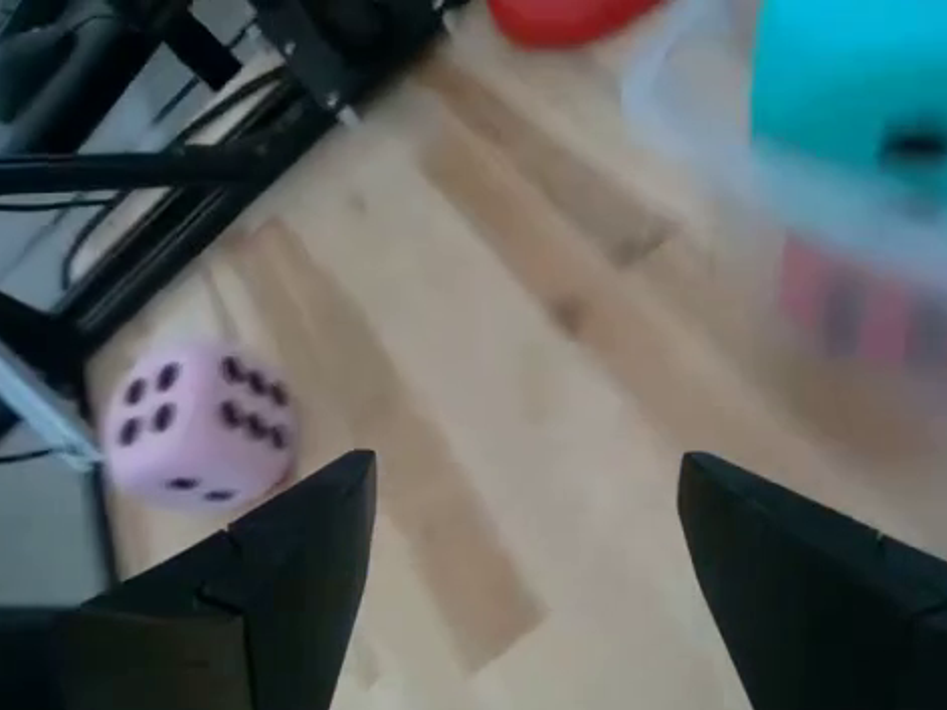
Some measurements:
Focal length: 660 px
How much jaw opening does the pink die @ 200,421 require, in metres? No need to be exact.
around 0.11 metres
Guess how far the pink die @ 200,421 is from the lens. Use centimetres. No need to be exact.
around 34 centimetres
